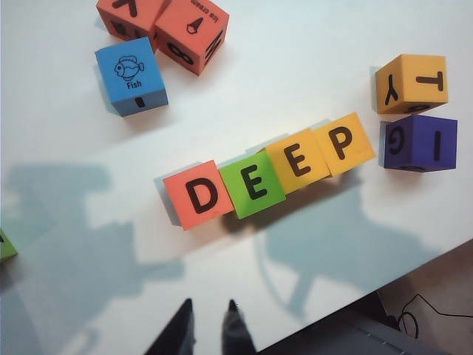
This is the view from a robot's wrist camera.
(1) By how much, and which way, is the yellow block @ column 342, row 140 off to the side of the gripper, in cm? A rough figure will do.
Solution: 11 cm to the right, approximately.
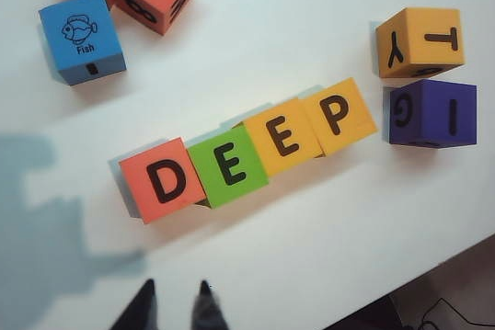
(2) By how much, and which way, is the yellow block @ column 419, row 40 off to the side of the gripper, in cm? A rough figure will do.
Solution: 18 cm to the right, approximately.
